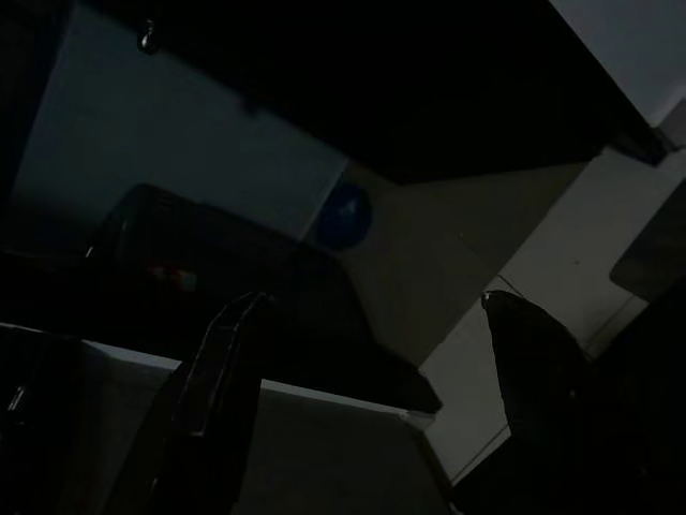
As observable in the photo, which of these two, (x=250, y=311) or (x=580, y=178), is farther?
(x=580, y=178)

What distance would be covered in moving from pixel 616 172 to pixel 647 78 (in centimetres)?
21.9

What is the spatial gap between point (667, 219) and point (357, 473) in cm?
71.9

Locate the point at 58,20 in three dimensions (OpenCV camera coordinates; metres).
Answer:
(-0.769, -0.633, 1.179)

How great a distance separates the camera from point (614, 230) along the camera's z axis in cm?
85.8

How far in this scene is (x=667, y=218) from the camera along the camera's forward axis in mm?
789

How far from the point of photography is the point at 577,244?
90.6cm

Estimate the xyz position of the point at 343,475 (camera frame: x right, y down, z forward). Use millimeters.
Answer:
(-1, 371, 736)

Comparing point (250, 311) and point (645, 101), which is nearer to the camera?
point (250, 311)

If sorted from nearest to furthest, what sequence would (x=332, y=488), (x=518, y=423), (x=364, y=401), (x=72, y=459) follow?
(x=518, y=423)
(x=72, y=459)
(x=332, y=488)
(x=364, y=401)

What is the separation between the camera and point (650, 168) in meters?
0.848

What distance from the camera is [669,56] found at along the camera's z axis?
2.336 feet

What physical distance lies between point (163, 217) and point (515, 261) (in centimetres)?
89.8

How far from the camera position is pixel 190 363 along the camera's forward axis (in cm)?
8.1

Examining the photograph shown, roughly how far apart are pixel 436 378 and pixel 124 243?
0.794 metres

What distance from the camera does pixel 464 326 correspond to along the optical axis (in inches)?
41.27

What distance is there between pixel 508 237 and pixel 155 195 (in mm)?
947

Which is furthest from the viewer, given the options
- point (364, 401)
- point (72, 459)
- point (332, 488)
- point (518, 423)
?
point (364, 401)

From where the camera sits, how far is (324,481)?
70.6 cm

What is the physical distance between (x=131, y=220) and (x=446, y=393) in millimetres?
864

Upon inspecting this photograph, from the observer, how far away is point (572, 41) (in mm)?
656

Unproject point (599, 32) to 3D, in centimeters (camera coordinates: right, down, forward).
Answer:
(38.7, -33.8, 65.7)
